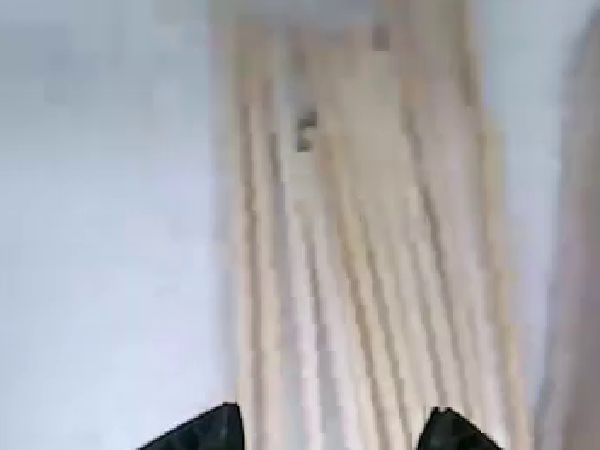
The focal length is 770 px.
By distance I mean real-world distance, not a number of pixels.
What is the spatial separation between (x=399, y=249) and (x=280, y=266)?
0.032 metres

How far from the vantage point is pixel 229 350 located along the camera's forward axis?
0.662 feet

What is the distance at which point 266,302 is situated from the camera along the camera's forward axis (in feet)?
0.662

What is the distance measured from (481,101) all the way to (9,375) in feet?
0.465

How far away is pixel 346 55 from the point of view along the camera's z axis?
0.199 meters

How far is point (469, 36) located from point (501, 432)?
0.351 feet

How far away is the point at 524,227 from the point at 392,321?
4.4 cm

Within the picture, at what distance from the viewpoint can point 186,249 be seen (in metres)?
0.198

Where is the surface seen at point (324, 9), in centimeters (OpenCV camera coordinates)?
(0.6, -5.3, 19.7)

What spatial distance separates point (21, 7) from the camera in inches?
7.33

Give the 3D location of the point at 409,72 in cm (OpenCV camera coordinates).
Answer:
(2.8, -3.8, 20.1)

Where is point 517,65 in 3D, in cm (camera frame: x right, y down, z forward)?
(5.6, -4.1, 20.7)

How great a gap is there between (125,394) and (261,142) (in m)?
0.075

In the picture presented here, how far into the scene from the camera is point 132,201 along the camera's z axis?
0.638 ft

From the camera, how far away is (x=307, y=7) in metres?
0.197

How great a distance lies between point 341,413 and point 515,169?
0.264 feet

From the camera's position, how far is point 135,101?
0.631 ft

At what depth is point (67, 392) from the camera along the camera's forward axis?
197 millimetres
